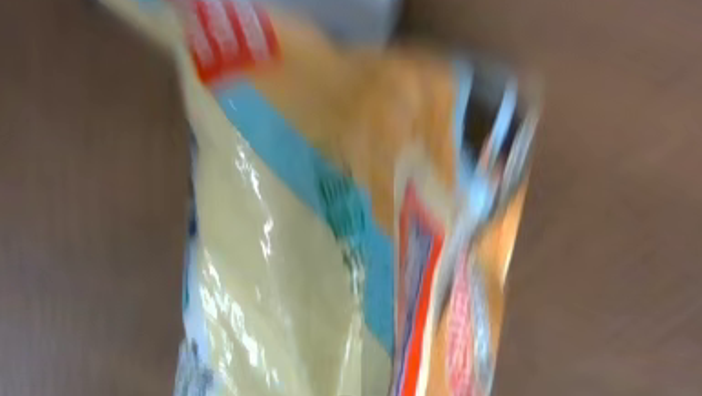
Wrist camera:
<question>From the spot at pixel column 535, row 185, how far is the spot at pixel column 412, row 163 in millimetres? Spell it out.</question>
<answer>forty-two millimetres</answer>
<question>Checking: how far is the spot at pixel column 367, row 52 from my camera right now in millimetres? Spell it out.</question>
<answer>one hundred ninety-eight millimetres</answer>
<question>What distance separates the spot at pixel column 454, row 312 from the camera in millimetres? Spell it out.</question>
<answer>one hundred eighty-five millimetres</answer>
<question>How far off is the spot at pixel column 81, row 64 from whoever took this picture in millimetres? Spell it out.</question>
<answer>two hundred thirteen millimetres</answer>
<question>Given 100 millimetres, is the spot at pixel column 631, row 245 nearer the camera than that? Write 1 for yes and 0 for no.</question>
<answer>0</answer>
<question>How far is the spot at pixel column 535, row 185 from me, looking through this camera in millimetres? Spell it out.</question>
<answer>one hundred ninety-five millimetres</answer>
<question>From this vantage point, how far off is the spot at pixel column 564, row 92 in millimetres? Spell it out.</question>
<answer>one hundred ninety-eight millimetres</answer>
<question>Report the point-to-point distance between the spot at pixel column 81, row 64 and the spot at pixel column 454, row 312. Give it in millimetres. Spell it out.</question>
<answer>one hundred fifty-five millimetres</answer>
